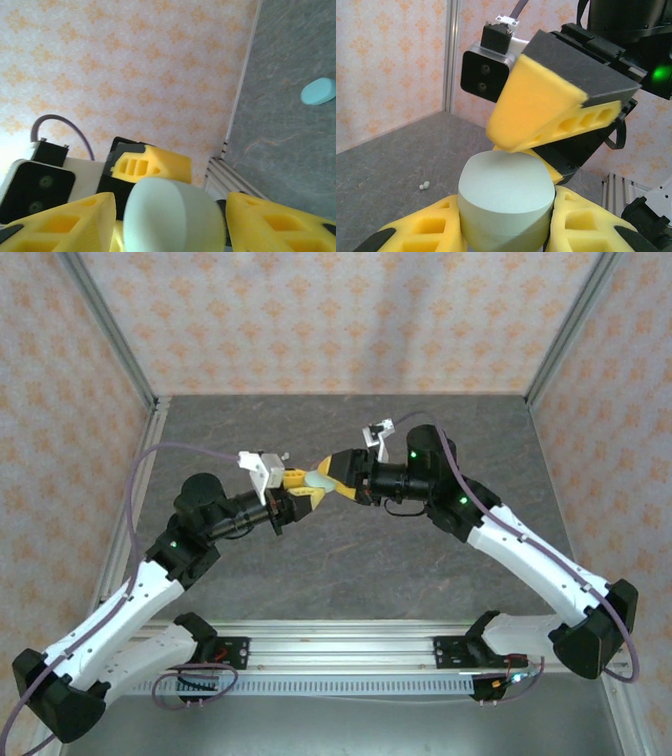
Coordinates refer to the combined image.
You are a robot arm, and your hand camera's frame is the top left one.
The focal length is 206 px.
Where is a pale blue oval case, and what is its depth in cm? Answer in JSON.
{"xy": [319, 91], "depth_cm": 37.0}
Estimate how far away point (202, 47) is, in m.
0.678
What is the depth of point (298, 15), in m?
0.467
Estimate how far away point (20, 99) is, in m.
0.582
